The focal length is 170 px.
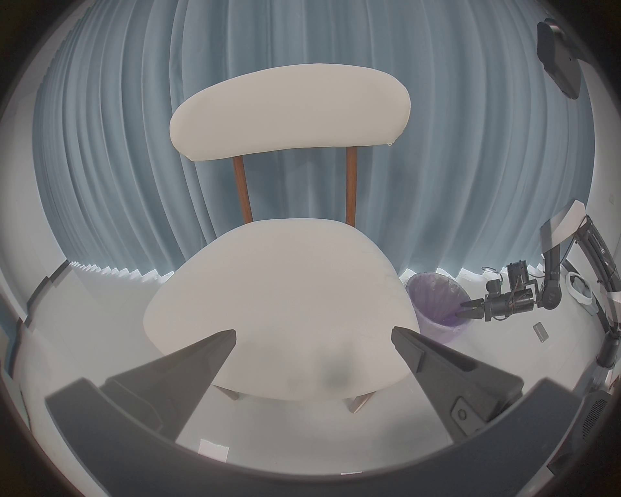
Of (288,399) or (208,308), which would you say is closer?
(288,399)

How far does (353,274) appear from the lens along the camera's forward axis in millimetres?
243

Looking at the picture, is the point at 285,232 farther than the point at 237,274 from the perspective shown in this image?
Yes

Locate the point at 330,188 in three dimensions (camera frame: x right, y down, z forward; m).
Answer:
(0.075, -0.226, 0.604)

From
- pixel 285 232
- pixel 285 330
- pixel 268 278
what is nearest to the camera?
pixel 285 330

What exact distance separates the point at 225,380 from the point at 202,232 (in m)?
0.627

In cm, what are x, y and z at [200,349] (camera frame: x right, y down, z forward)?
(-5.0, 4.5, 6.0)

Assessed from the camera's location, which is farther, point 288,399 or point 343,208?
point 343,208

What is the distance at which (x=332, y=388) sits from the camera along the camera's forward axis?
130mm

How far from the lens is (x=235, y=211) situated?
1.976ft

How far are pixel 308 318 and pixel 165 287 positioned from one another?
0.248 m

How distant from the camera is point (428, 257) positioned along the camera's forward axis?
0.706 m

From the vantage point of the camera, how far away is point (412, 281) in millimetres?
501

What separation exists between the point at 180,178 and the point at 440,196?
1.033 m

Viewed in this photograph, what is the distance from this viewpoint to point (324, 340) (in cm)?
16.5

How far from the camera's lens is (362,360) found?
0.473ft

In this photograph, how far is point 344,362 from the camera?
0.475 ft

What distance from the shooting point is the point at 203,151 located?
296mm

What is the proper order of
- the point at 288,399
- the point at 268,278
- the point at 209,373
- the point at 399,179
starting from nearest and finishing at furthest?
the point at 209,373
the point at 288,399
the point at 268,278
the point at 399,179

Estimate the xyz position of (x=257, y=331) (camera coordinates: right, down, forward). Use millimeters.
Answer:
(-61, 95, 176)

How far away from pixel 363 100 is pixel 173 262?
103.1 centimetres

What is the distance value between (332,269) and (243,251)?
0.174 meters

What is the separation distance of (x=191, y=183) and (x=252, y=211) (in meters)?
0.256
